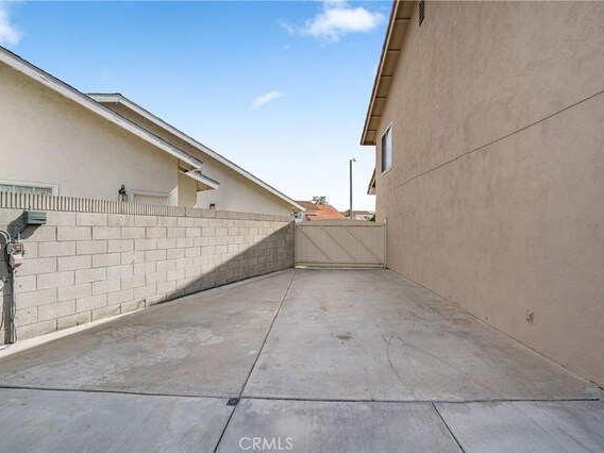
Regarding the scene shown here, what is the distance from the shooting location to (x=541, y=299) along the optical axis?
3536 mm

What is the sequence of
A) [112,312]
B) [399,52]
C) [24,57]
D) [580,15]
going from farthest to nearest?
1. [399,52]
2. [24,57]
3. [112,312]
4. [580,15]

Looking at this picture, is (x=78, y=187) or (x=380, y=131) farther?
(x=380, y=131)

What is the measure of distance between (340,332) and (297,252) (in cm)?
750

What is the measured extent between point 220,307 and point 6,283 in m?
2.88

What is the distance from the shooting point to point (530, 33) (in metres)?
3.77

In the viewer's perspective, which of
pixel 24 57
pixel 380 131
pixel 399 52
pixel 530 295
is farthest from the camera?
pixel 380 131

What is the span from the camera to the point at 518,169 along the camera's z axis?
13.0 feet

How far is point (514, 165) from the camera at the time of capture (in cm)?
407

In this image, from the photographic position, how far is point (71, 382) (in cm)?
296

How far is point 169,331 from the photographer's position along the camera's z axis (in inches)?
176

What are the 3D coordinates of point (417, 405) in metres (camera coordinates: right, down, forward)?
(0.91, 1.42, 2.51)

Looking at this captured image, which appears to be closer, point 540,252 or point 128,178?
point 540,252

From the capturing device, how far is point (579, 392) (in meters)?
2.68

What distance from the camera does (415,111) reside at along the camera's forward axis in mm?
8427

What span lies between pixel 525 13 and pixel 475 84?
128 cm

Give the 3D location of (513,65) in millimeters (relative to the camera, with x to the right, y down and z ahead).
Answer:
(2772, -2113, 4120)

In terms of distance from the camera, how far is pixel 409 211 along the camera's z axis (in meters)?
8.86

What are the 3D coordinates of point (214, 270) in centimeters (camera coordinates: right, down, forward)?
(-206, 104, 764)

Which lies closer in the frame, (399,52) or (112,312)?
(112,312)

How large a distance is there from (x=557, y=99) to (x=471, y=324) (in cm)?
315

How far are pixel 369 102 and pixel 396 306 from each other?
32.2 feet

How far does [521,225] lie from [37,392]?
5.28 meters
